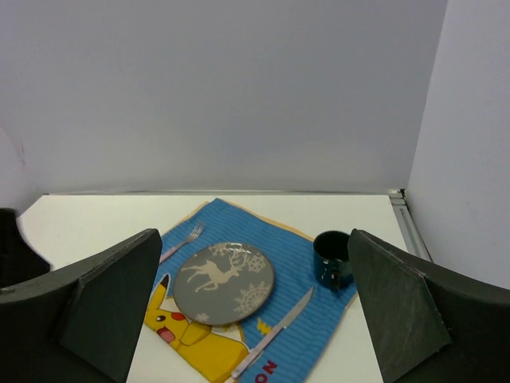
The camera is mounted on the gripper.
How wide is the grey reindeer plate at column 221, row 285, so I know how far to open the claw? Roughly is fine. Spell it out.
twenty-one centimetres
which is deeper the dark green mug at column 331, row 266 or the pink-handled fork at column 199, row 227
the pink-handled fork
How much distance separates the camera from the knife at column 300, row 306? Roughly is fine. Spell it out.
sixty centimetres
